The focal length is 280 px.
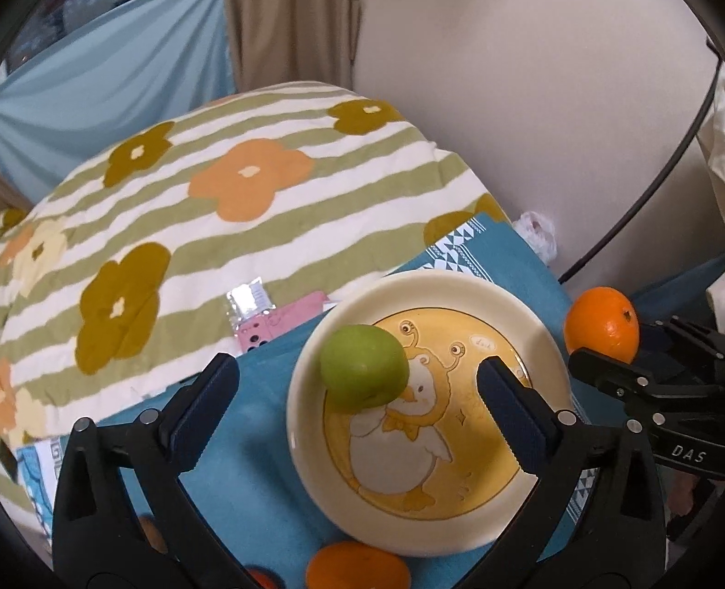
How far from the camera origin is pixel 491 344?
208 mm

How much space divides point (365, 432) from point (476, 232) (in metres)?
0.224

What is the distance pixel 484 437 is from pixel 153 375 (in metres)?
0.430

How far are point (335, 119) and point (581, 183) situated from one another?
0.695 meters

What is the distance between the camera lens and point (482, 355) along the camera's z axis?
0.204 m

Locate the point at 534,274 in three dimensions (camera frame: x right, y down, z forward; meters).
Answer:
(0.172, -0.017, 0.246)

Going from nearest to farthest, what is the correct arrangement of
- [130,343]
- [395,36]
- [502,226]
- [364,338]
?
[364,338] → [502,226] → [130,343] → [395,36]

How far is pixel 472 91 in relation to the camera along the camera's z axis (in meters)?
0.621

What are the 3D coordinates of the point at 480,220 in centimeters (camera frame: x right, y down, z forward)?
(13.1, -8.0, 28.6)

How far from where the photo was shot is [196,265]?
17.25 inches

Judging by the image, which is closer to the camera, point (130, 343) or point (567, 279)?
point (130, 343)

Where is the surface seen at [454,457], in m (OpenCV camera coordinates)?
(0.063, 0.114, 0.165)

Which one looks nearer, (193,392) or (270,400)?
(193,392)

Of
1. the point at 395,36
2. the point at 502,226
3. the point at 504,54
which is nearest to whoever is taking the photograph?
the point at 502,226

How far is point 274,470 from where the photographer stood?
6.21 inches

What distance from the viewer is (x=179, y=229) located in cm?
46.5

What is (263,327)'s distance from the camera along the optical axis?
0.397m

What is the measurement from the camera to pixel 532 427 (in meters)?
0.065

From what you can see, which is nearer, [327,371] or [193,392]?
[193,392]

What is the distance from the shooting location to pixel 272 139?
2.046 feet

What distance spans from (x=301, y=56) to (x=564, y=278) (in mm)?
1281

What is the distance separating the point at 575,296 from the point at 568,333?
728 millimetres

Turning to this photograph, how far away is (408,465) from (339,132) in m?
0.743
